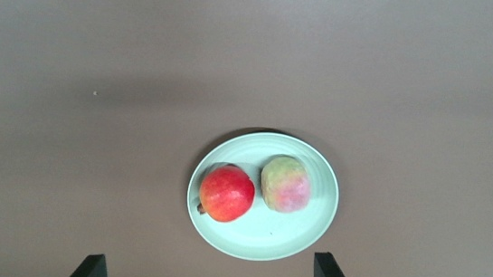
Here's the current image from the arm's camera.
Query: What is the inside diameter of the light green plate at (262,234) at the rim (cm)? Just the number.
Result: 21.2
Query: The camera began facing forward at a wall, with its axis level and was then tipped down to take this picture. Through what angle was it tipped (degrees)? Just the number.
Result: 66
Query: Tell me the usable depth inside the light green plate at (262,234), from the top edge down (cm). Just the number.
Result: 2.0
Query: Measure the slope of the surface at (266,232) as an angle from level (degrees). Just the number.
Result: 6
